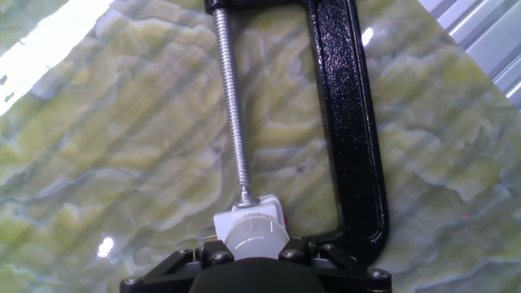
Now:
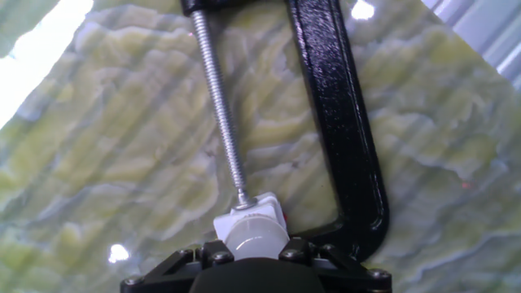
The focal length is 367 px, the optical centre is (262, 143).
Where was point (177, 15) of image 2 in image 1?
[199, 12]
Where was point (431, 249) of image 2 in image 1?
[428, 268]
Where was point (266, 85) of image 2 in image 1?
[279, 88]
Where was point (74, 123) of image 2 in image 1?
[87, 106]
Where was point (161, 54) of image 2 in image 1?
[180, 48]
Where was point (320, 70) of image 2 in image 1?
[334, 78]
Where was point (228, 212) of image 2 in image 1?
[229, 210]
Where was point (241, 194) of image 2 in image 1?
[244, 192]
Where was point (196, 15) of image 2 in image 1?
[218, 12]
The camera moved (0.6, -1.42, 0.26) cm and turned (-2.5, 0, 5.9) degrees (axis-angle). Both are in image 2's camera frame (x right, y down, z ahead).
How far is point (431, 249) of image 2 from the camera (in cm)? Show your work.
Same point in image 1: (428, 268)
Lens distortion: small
With the camera's turn undone = (428, 268) rotated by (2.5, 0, -5.9) degrees = (437, 233)
Shift in y = 233 - 249 = -16 px
Pixels from centre = 233 - 143 = 90 px
Depth = (focal length * move down - pixels from centre * move ahead) / shift = (367 * (-1.42) - 90 * 0.26) / (-16) = (-521.14 - 23.4) / (-16) = -544.54 / (-16) = 34.0 cm
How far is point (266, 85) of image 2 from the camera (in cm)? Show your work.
Same point in image 1: (279, 88)
Lens distortion: small
With the camera's turn undone = (279, 88) rotated by (2.5, 0, -5.9) degrees = (273, 70)
Shift in y = 70 - 85 = -15 px
Pixels from centre = 70 - 143 = -73 px
Depth = (focal length * move down - pixels from centre * move ahead) / shift = (367 * (-1.42) - (-73) * 0.26) / (-15) = (-521.14 - (-18.98)) / (-15) = -502.16 / (-15) = 33.5 cm
